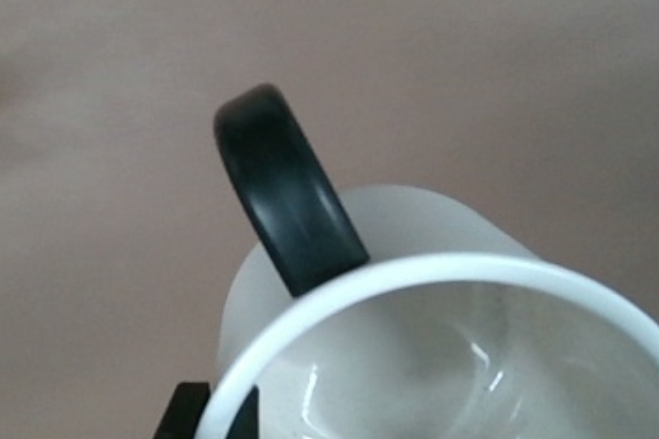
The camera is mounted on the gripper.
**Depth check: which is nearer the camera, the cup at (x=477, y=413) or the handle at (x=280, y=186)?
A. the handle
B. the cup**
A

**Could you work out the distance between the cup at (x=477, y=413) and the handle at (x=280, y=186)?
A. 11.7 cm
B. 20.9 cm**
A

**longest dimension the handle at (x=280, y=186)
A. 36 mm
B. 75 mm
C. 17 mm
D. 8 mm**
A

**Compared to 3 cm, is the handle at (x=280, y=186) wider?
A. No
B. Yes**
A

